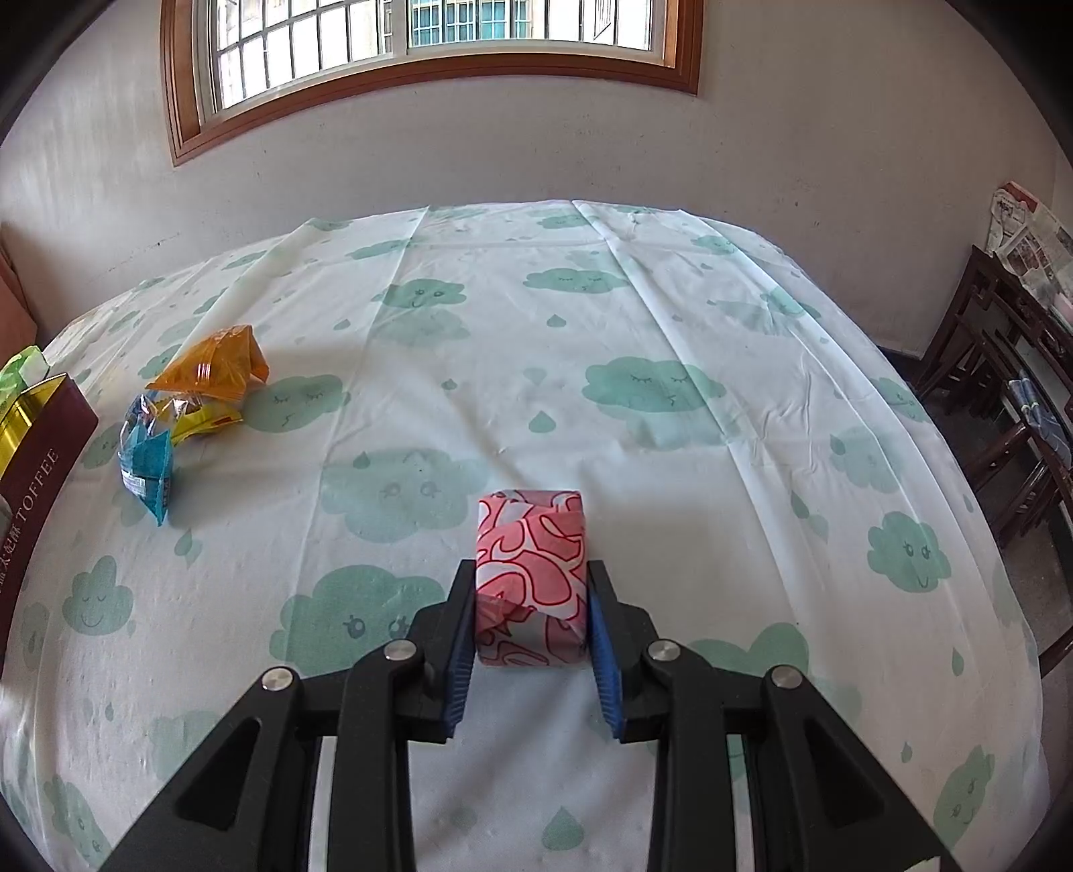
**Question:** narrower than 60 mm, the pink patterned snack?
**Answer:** yep

